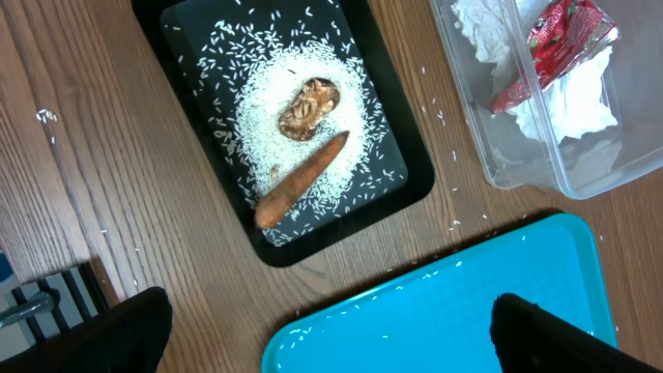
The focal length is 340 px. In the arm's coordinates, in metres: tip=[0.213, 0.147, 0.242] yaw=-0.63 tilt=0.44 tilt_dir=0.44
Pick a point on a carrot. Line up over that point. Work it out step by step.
Carrot: at (275, 205)
Spot straight below the gripper: (278, 205)
Error right in the image ≈ -0.004 m
Error up in the image ≈ 0.000 m
Image right, in the arm's axes = (cos(yaw), sin(yaw)) = (cos(-0.63), sin(-0.63)) = (0.808, -0.589)
Image up, in the arm's axes = (-sin(yaw), cos(yaw)) = (0.589, 0.808)
Move = error right · image right + error up · image up = -0.004 · (0.808, -0.589) + 0.000 · (0.589, 0.808) = (-0.003, 0.002) m
New position = tip + move = (0.213, 0.147) + (-0.003, 0.002) = (0.210, 0.149) m
Length of the move = √((-0.003)² + 0.002²) = 0.004 m
Lined up before the move (within 0.02 m)? 0.004 < 0.02, so yes
